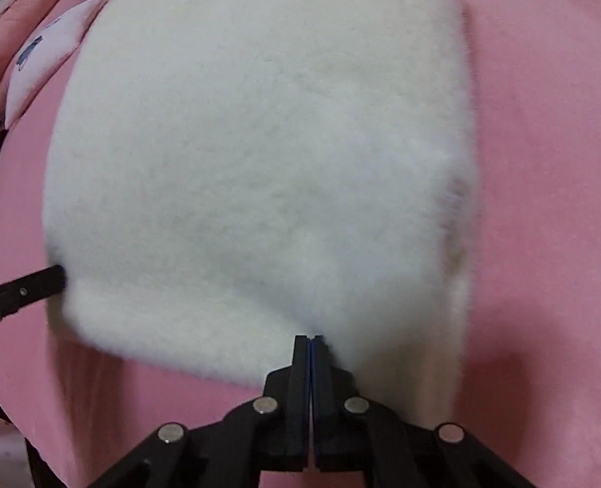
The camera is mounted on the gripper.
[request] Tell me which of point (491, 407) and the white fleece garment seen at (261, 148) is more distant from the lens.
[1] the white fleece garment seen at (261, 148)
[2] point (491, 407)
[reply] 1
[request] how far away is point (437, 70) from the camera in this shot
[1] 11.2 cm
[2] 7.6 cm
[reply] 1
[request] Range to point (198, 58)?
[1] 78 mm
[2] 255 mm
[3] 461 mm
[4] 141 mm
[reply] 4
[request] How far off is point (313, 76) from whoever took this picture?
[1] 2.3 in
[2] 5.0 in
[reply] 2
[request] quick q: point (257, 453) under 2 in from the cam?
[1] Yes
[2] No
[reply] 2
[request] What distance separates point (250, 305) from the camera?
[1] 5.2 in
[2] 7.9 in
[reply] 1
